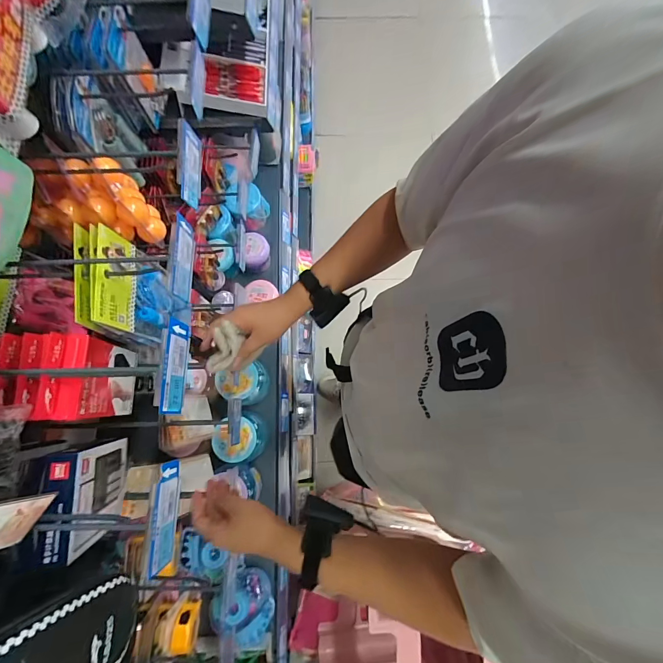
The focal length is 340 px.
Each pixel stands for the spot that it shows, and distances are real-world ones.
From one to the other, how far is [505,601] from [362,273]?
0.408 meters

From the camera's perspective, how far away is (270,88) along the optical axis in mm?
783

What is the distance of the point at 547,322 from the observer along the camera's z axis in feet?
0.661

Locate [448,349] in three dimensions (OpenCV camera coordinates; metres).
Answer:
(0.099, 0.016, 0.288)

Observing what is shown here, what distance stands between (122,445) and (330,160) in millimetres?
1527

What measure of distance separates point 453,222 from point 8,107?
42.7cm

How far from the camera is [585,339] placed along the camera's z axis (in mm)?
183

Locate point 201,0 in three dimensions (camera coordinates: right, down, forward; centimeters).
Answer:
(-18.9, -48.3, 49.6)

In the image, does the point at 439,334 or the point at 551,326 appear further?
the point at 439,334

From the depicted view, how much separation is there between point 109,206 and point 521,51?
1925 mm

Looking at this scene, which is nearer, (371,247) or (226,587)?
(371,247)

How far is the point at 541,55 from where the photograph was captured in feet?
0.734

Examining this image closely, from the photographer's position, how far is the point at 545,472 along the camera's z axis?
18.9 centimetres

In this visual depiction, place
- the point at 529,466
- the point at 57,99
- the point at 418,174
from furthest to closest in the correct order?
the point at 57,99
the point at 418,174
the point at 529,466

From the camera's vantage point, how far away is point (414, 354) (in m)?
0.343

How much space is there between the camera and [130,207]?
0.476 m

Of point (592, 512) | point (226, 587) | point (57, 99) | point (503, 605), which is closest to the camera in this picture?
point (592, 512)

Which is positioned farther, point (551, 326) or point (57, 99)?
point (57, 99)

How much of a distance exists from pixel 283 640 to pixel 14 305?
843 mm

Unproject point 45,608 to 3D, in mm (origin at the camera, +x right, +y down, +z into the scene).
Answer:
(-243, 235, 289)

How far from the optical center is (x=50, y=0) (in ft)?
1.308

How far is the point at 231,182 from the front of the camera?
0.867 metres

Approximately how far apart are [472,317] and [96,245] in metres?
0.446
